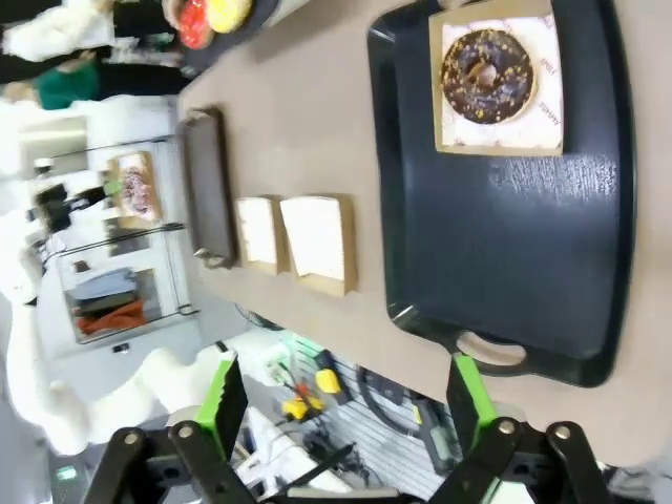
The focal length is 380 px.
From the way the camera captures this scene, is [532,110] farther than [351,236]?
No

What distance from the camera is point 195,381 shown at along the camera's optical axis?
91.3 cm

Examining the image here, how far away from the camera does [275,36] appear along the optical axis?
0.567 m

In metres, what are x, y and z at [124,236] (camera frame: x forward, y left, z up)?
(3.696, 2.364, 0.260)

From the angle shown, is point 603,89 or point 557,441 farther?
point 603,89

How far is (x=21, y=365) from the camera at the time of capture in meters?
0.567

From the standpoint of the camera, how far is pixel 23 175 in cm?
291.5

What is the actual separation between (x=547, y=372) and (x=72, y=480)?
4534mm

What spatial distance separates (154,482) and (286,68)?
0.612 m

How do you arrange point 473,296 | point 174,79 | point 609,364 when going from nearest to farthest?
point 609,364 → point 473,296 → point 174,79

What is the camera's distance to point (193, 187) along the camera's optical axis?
3.243ft

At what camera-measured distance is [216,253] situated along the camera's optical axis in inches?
37.72

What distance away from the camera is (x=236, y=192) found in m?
0.790

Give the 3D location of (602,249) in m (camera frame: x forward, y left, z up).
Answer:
(0.282, -0.230, 0.010)

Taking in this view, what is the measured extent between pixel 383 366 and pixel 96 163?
4.072 m

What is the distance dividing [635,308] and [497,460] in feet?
0.965

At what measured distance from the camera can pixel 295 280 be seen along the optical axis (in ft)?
2.241

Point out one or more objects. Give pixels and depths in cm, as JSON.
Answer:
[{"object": "dark chocolate donut", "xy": [485, 71], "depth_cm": 29.1}]
